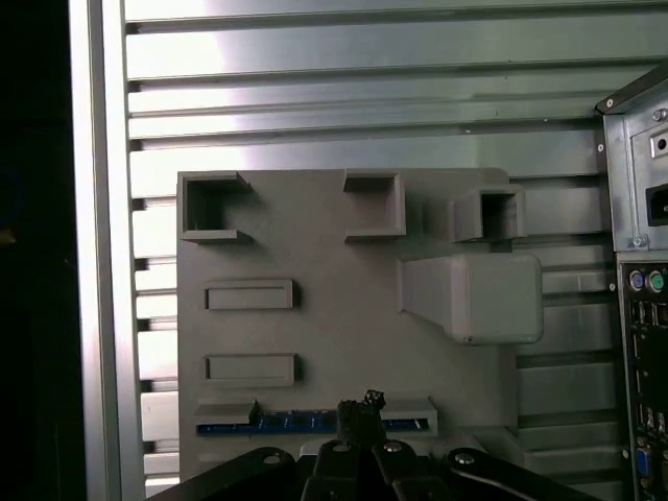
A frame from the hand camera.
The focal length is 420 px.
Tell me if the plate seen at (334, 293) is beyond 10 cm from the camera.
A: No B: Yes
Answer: B
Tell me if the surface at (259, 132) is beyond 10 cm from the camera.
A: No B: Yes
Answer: B
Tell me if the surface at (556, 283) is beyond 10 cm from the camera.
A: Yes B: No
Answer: A
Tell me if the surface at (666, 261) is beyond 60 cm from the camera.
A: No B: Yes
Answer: A
